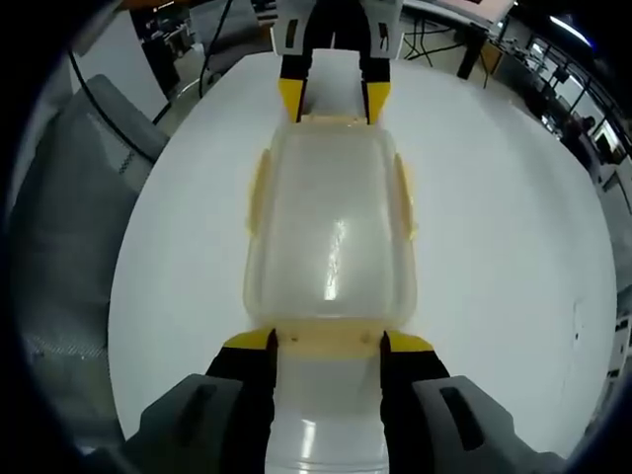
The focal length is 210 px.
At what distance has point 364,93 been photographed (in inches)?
5.85

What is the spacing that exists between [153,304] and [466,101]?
0.489 meters

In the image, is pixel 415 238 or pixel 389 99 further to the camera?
pixel 389 99

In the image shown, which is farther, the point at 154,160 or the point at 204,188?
the point at 154,160

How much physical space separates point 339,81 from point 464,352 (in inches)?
12.99

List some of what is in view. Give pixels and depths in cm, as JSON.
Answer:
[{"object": "container", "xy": [330, 237], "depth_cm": 13.9}]

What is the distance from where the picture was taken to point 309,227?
5.55 inches

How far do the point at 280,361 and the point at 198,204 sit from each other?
14.1 cm

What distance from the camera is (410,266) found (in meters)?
0.136

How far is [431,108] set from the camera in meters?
0.208

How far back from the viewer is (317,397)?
0.355ft

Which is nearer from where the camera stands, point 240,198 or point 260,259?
point 260,259

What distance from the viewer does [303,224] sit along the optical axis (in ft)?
0.465

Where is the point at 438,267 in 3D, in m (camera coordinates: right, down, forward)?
(0.085, 0.020, 0.138)

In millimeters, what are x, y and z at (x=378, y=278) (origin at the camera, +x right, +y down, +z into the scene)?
(35, 25, 129)

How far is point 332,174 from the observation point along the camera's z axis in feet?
0.515

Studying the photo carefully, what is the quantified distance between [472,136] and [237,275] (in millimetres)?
300

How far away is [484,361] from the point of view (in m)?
0.109
